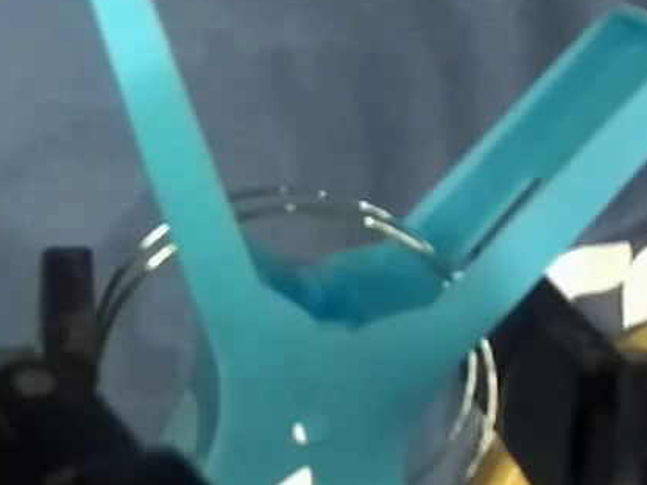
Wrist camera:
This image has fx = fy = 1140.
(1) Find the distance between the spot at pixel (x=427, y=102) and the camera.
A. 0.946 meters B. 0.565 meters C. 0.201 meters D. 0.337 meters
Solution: D
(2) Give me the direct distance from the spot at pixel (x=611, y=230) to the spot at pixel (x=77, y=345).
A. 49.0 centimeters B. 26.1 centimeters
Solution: B
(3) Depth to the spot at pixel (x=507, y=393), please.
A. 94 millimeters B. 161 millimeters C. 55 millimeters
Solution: B
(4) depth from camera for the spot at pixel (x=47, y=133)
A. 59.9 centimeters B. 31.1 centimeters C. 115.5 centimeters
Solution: B
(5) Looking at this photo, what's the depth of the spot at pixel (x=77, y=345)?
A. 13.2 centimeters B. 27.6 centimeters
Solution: A
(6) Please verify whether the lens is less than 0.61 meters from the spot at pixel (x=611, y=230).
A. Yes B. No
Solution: A
